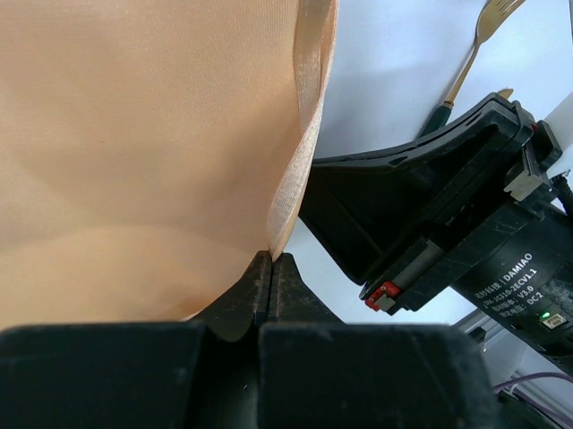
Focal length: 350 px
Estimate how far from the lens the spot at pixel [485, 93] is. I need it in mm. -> Its depth is about 285 millimetres.
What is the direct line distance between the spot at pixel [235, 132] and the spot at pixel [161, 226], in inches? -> Straight line: 2.5 inches.
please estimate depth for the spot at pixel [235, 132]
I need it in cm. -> Estimated at 18.4 centimetres.
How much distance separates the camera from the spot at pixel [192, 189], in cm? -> I'd say 18.6 centimetres.
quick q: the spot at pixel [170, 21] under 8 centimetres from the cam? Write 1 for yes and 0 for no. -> 0
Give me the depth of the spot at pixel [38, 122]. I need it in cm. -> 14.1 centimetres.
